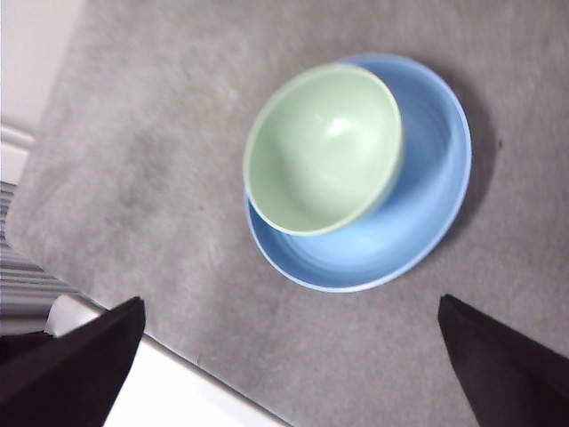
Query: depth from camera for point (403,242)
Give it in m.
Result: 0.307 m
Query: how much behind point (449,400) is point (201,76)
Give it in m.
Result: 0.231 m
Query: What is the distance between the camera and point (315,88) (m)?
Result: 0.336 m
